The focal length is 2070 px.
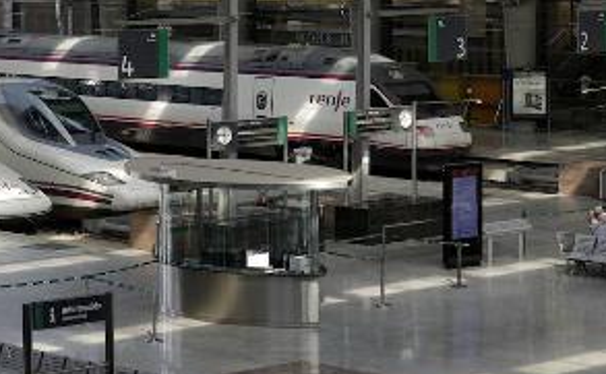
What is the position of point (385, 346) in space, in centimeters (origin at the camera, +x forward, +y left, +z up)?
(2430, -97, -186)

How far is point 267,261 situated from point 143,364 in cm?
297

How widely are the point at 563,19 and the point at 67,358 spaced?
33.2 m

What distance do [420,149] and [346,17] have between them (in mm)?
14995

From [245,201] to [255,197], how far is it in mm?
166

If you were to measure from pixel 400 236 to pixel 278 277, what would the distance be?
737 centimetres

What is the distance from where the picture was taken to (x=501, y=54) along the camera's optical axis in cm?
5373

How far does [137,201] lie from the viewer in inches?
1401

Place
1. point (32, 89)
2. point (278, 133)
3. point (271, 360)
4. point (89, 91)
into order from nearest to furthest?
1. point (271, 360)
2. point (278, 133)
3. point (32, 89)
4. point (89, 91)

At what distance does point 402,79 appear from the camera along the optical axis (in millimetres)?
43366

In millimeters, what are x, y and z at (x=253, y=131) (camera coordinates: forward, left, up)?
(30497, 731, 823)

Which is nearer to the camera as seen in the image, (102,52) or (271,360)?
(271,360)

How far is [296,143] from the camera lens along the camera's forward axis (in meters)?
43.3

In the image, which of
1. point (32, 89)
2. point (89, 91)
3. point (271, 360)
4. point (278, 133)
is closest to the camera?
point (271, 360)

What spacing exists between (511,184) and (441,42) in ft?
13.5

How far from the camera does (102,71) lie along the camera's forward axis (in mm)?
47379

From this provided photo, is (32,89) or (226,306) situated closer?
(226,306)

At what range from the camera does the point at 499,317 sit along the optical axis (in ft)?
86.0

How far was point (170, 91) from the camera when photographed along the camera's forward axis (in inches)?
1793

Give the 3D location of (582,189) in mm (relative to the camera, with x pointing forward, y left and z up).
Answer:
(39447, -5302, -38)

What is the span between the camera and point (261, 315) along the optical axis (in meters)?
25.3

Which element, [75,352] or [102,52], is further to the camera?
[102,52]

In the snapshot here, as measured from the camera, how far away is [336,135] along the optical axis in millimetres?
42440
